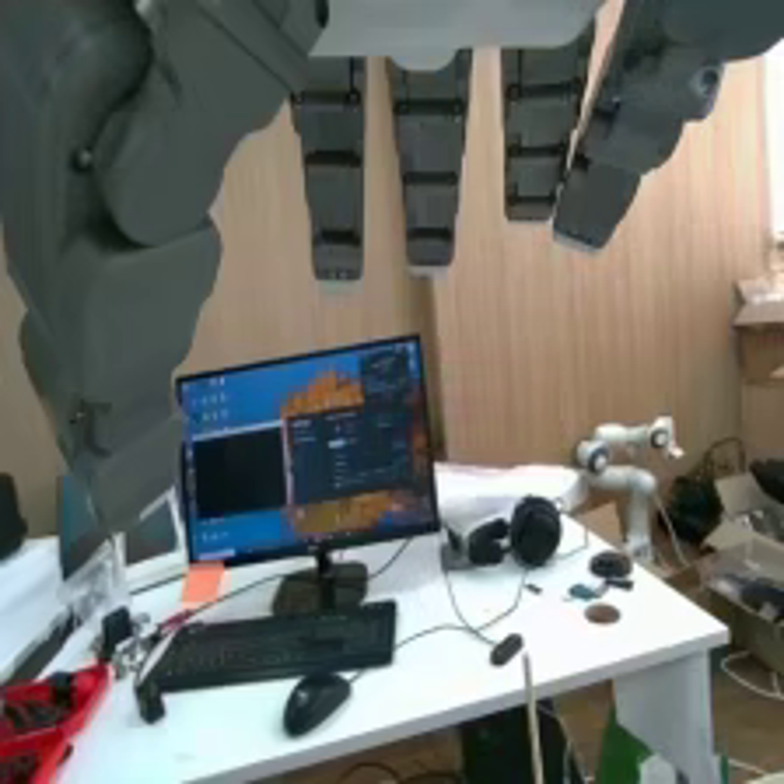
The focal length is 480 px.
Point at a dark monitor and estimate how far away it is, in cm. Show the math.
Pixel: (323, 453)
Edge pixels: (182, 496), (432, 462)
Span in pixels = sqrt((432 - 182)**2 + (496 - 462)**2) = 252 px
Actual span ~ 54.7 cm
Depth = focal length * actual span / span in pixels = 480 * 54.7 / 252 = 104.2 cm
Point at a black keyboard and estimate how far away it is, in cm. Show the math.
Pixel: (358, 638)
Edge pixels: (164, 660), (393, 633)
Span in pixels = sqrt((393 - 164)**2 + (660 - 633)**2) = 231 px
Actual span ~ 43.0 cm
Depth = focal length * actual span / span in pixels = 480 * 43.0 / 231 = 89.4 cm
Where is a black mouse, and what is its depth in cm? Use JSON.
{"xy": [313, 698], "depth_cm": 70.1}
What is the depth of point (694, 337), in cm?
291.6
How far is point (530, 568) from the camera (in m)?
1.020
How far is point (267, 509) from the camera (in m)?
1.039
